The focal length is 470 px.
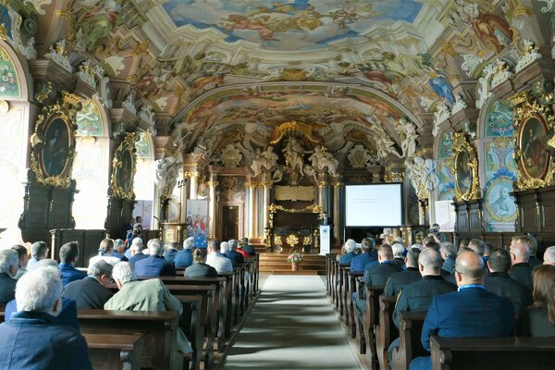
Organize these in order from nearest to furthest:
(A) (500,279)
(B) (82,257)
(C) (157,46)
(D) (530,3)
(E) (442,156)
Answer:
(A) (500,279) → (D) (530,3) → (B) (82,257) → (C) (157,46) → (E) (442,156)

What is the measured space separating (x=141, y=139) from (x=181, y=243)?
3.76 metres

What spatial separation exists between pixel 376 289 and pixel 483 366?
2.78 m

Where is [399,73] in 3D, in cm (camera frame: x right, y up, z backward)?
(387, 355, -1508)

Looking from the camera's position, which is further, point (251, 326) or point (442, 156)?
point (442, 156)

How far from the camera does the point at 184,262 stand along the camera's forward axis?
9.07 m

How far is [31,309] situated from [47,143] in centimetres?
812

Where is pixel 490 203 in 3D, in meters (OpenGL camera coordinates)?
(5.53, -0.47, -12.29)

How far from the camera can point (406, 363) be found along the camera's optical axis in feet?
11.9

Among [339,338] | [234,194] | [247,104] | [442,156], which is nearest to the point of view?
[339,338]

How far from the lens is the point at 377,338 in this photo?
16.6 ft

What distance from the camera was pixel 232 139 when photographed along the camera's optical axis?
24.4 m

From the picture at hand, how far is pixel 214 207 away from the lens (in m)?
23.9

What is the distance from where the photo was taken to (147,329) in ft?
12.1

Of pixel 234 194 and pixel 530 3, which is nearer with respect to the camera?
pixel 530 3

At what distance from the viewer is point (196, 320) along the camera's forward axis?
4.77m

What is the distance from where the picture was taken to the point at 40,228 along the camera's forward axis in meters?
9.22

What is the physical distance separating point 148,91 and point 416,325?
12583 millimetres

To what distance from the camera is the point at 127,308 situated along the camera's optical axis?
4066mm

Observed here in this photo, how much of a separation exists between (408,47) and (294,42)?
3223mm

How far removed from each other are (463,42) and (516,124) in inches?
106

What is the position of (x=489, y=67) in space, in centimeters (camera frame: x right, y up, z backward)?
(512, 284, -1142)

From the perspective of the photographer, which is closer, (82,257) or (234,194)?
(82,257)
